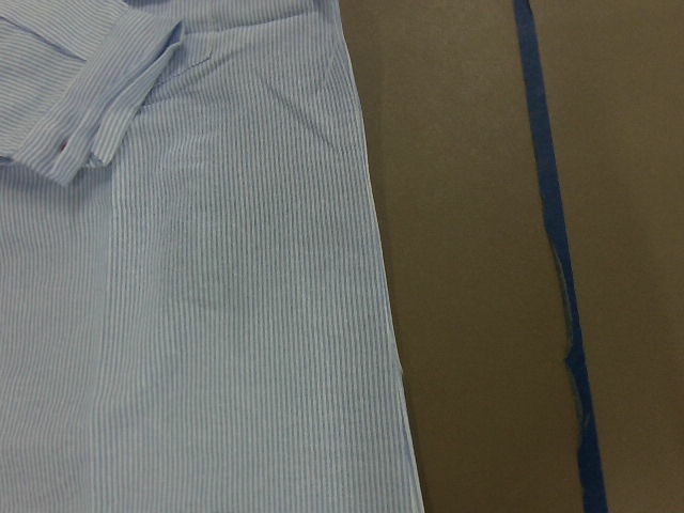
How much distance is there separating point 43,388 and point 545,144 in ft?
0.951

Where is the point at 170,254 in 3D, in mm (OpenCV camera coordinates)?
(-93, 0, 265)

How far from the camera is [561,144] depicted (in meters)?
0.251

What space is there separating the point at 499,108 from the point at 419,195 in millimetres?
63

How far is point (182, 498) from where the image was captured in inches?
9.36

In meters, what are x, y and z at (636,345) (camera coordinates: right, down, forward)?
(0.135, 0.042, 0.227)

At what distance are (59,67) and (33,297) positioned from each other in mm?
133

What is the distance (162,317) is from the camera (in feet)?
0.846

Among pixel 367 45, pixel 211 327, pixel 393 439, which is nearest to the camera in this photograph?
pixel 393 439

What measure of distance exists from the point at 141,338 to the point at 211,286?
0.045 m

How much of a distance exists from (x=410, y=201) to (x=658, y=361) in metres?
0.136

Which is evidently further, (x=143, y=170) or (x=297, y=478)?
(x=143, y=170)

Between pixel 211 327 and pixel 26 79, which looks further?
pixel 26 79

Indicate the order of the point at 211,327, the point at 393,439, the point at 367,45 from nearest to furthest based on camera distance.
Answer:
the point at 393,439
the point at 211,327
the point at 367,45

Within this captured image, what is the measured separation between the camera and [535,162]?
251 mm

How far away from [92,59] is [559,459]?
32.0 cm

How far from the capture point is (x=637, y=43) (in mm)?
257

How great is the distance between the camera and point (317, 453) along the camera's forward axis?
0.234 meters

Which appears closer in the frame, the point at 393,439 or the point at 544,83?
the point at 393,439

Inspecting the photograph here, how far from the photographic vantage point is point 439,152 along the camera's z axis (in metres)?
0.260

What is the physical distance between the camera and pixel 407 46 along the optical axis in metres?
0.275

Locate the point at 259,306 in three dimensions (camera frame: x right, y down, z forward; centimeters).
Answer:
(-4.3, 2.6, 25.3)

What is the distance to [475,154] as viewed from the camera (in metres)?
0.257
